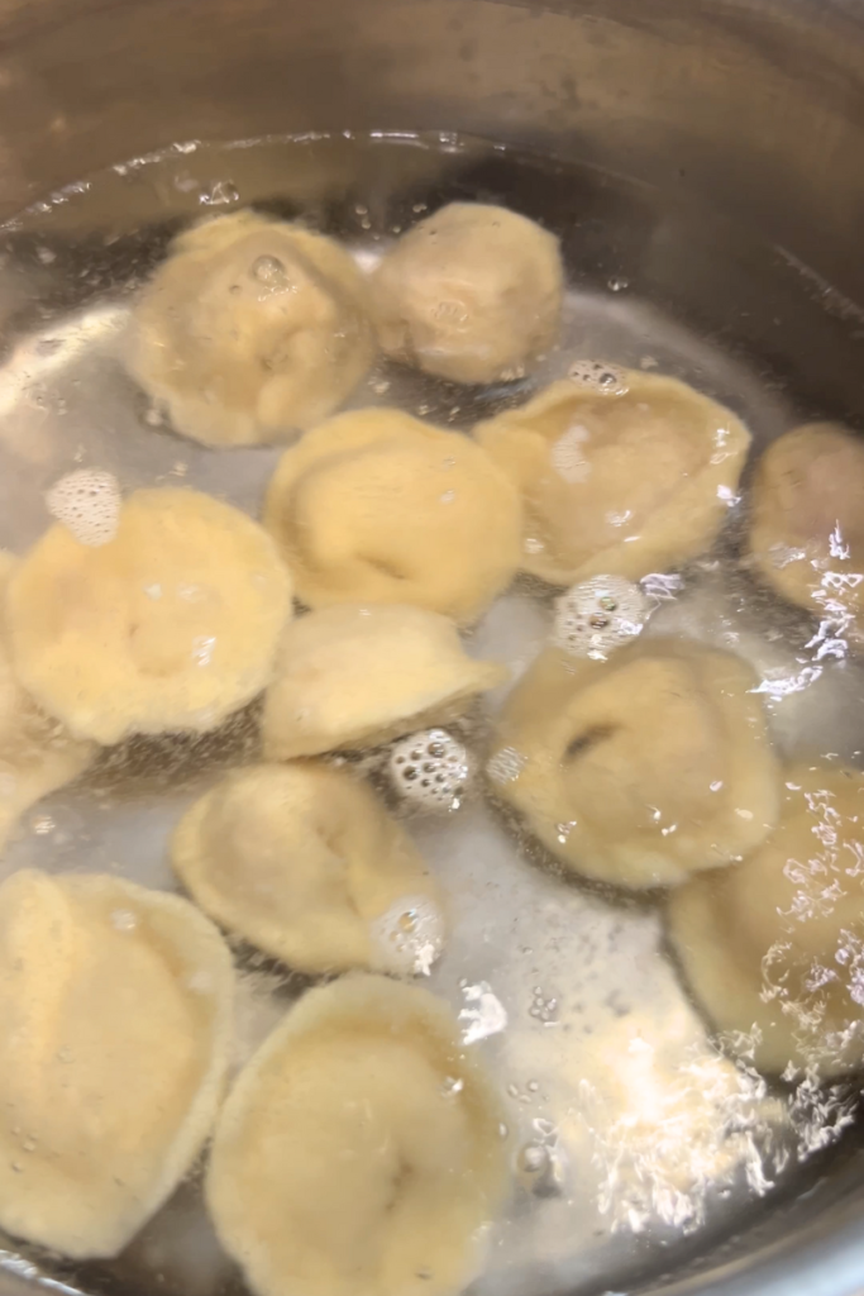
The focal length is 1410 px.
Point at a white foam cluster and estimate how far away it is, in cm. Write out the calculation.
Position in the image: (598, 615)
Endpoints: (552, 639), (644, 594)
Apparent span = √((644 − 552)² + (639 − 594)²) = 102 px
Real span ≈ 1.6 cm
Distance from the camera = focal length × real span ÷ apparent span = 1410 × 1.6 ÷ 102 = 22.1 cm
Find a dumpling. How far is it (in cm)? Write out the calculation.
Position in the image: (640, 761)
Endpoints: (495, 741), (777, 781)
Apparent span = √((777 − 495)² + (781 − 741)²) = 285 px
Real span ≈ 4.0 cm
Distance from the camera = focal length × real span ÷ apparent span = 1410 × 4.0 ÷ 285 = 19.8 cm
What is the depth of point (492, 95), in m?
0.238
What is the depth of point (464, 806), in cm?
20.3
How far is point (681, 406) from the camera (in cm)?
22.3
